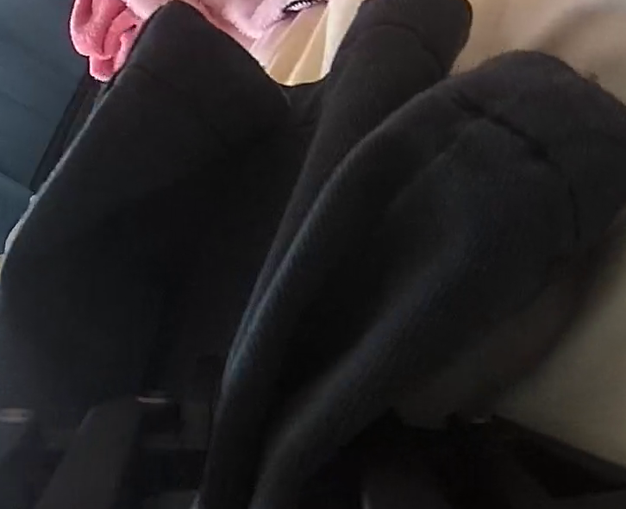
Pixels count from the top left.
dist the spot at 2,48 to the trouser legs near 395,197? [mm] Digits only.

1738

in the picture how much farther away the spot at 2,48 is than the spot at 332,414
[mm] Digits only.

1434

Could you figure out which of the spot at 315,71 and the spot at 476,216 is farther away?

spot at 315,71

